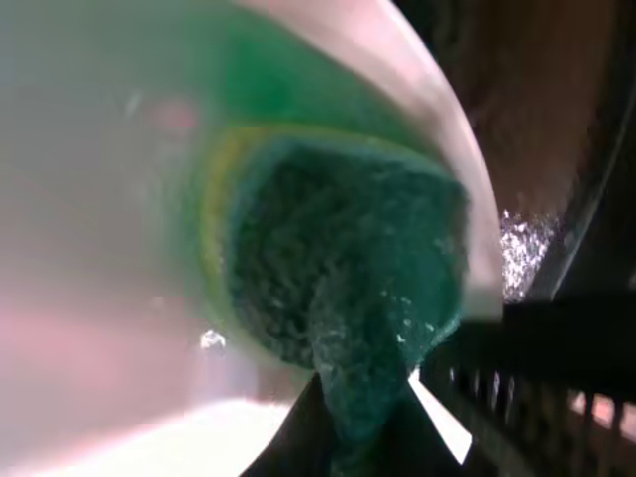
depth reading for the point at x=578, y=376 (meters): 0.080
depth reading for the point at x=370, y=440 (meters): 0.074
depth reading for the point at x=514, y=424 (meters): 0.093
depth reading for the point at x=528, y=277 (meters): 0.141
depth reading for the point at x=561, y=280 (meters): 0.153
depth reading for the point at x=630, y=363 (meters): 0.070
